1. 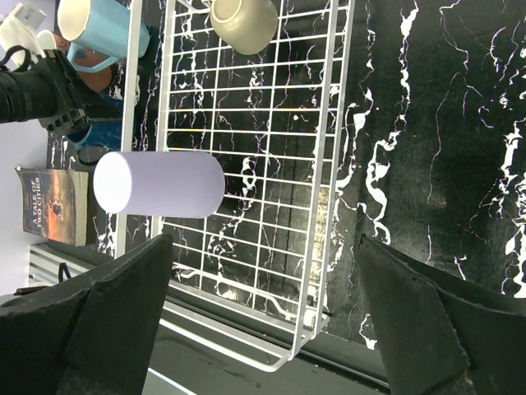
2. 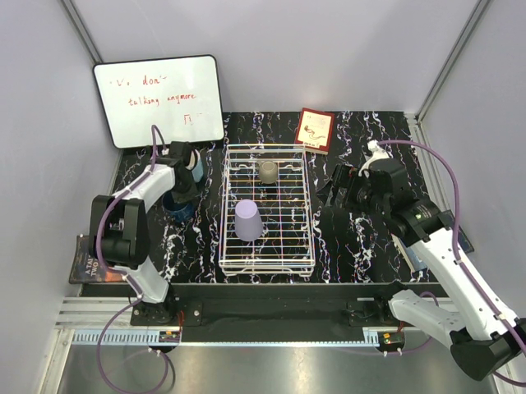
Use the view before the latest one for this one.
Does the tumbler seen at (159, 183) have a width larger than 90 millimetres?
no
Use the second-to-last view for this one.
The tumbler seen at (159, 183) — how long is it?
144 millimetres
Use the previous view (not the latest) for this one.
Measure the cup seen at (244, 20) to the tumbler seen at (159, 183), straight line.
190 millimetres
